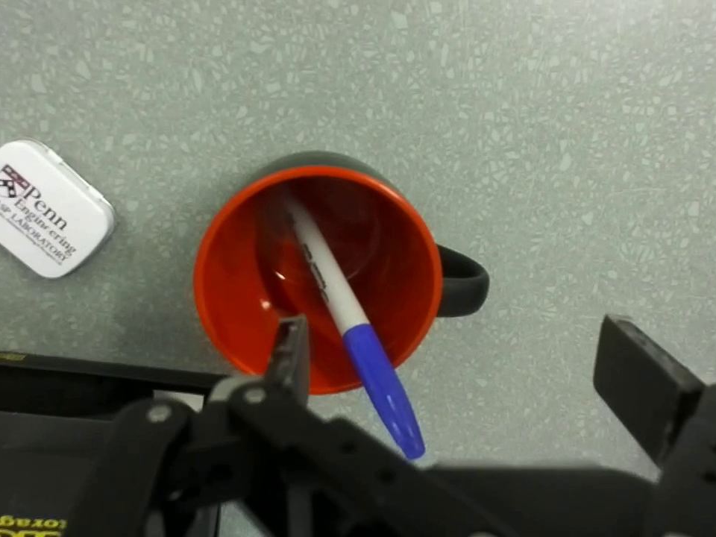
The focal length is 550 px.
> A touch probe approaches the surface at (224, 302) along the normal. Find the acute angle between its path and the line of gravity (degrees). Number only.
86
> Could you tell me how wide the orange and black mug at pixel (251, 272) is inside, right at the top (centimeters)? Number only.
8
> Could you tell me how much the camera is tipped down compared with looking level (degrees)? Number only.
69
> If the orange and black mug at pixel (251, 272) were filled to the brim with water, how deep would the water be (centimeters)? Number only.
8
